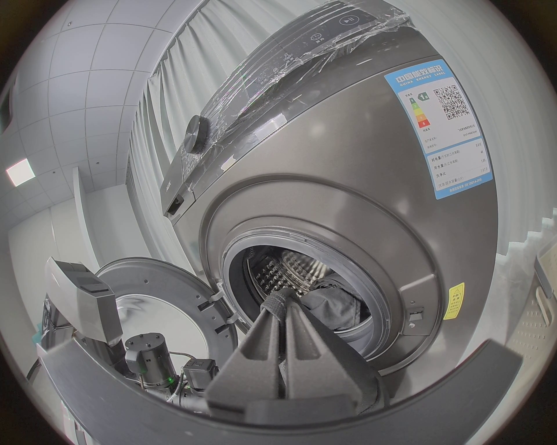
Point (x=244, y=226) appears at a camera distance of 22.5 centimetres.
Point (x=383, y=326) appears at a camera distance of 14.8 centimetres.
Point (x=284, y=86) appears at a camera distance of 11.3 centimetres.
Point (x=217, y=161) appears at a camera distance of 19.3 centimetres.
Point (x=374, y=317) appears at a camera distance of 15.2 centimetres.
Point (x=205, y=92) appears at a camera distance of 78.8 centimetres.
